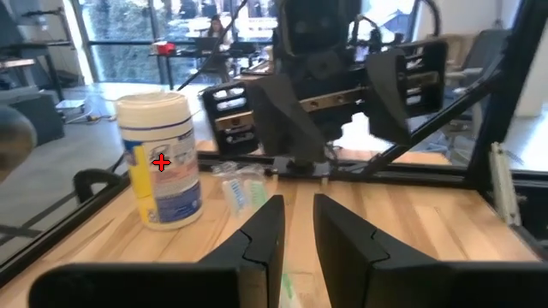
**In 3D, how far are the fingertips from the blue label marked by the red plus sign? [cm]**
35.3 cm

